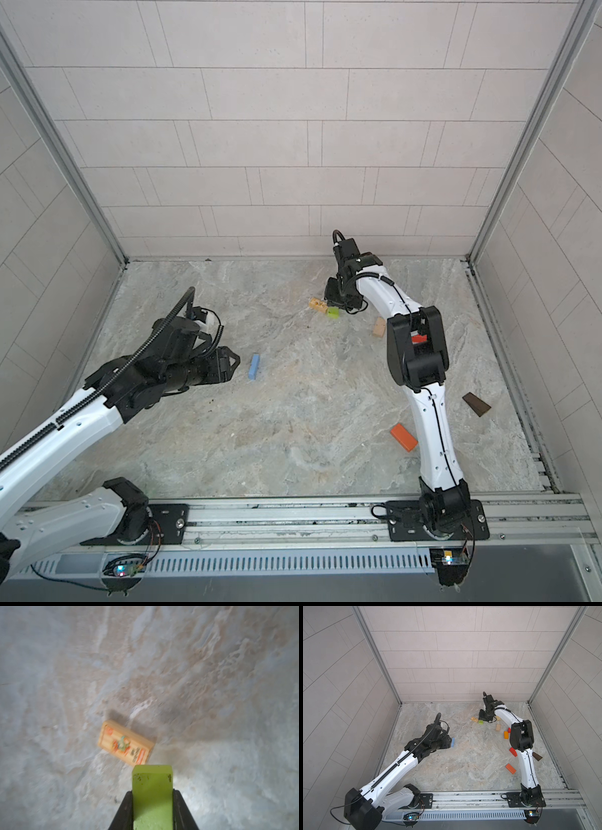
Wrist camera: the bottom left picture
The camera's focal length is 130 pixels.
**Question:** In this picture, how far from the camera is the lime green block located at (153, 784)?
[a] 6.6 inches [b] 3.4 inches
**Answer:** [b] 3.4 inches

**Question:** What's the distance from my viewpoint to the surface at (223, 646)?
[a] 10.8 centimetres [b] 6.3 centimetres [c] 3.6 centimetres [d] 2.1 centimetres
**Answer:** [a] 10.8 centimetres

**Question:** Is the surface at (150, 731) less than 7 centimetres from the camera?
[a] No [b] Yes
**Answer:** [a] No

